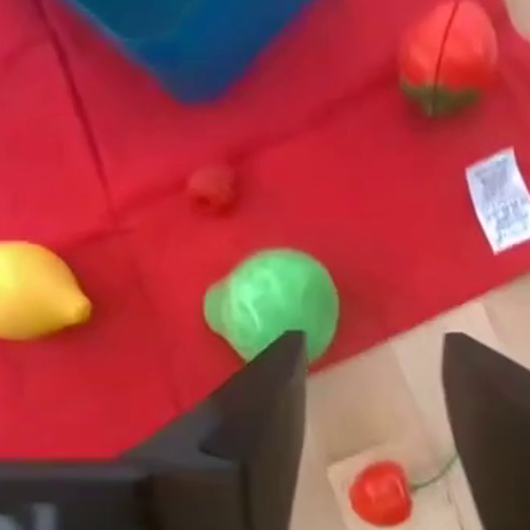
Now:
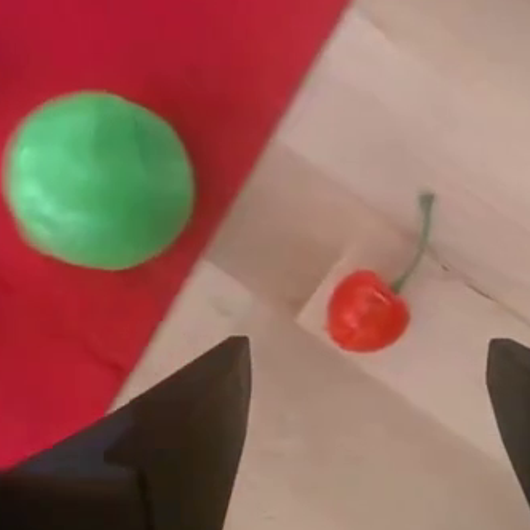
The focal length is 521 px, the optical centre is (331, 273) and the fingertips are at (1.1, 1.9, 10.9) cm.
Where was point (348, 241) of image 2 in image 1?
[394, 436]
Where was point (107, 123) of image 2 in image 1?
[312, 283]
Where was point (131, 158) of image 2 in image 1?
[313, 310]
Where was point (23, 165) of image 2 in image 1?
[256, 276]
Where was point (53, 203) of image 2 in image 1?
[256, 310]
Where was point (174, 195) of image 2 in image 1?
[321, 343]
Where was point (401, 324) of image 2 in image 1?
[402, 517]
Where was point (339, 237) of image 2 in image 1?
[389, 430]
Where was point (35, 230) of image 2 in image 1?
[231, 315]
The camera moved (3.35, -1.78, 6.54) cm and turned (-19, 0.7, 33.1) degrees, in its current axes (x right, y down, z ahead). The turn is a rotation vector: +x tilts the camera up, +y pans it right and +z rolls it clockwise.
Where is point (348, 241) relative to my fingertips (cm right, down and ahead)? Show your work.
Same point in image 1: (394, 436)
Lens distortion: small
Without the rotation = (394, 436) rotated by (19, -0.7, -33.1) degrees = (414, 211)
Shift in x = 414 - 348 = 66 px
Pixels from centre = 414 - 331 = 83 px
Depth = (focal length * move right - pixels from centre * move ahead) / shift = (521 * 3.35 - 83 * 6.54) / 66 = (1745.35 - 542.82) / 66 = 1202.53 / 66 = 18.2 cm
Right of the camera = (x - centre x) * depth / focal length = (348 - 331) * 18.2 / 521 = 0.6 cm
Down from the camera = (y - centre y) * depth / focal length = (241 - 273) * 18.2 / 521 = -1.1 cm
From the fingertips = (right, down, depth) - fingertips = (0.6, -1.1, 18.2) - (1.1, 1.9, 10.9) = (-0.5, -3.0, 7.3) cm
Between the fingers? no
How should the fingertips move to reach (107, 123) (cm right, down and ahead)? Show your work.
Same point in image 1: (312, 283)
Lens distortion: small
Without the rotation = (312, 283) rotated by (19, -0.7, -33.1) degrees = (263, 126)
Shift in x = 263 - 107 = 156 px
Pixels from centre = 263 - 331 = -68 px
Depth = (focal length * move right - pixels from centre * move ahead) / shift = (521 * 3.35 - (-68) * 6.54) / 156 = (1745.35 - (-444.72)) / 156 = 2190.07 / 156 = 14.0 cm
Right of the camera = (x - centre x) * depth / focal length = (107 - 331) * 14.0 / 521 = -6.0 cm
Down from the camera = (y - centre y) * depth / focal length = (123 - 273) * 14.0 / 521 = -4.0 cm
From the fingertips = (right, down, depth) - fingertips = (-6.0, -4.0, 14.0) - (1.1, 1.9, 10.9) = (-7.1, -5.9, 3.1) cm
Between the fingers? no
